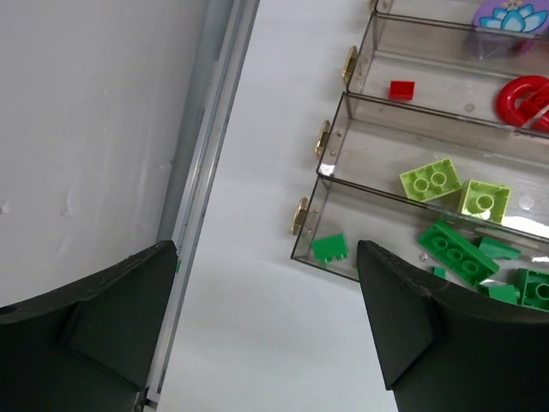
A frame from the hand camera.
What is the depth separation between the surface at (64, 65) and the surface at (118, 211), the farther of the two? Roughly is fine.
About 10 centimetres.
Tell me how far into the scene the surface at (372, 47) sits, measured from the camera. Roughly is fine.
About 35 centimetres.
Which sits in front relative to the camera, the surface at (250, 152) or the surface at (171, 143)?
The surface at (250, 152).
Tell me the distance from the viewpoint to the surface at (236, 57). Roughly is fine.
About 42 centimetres.
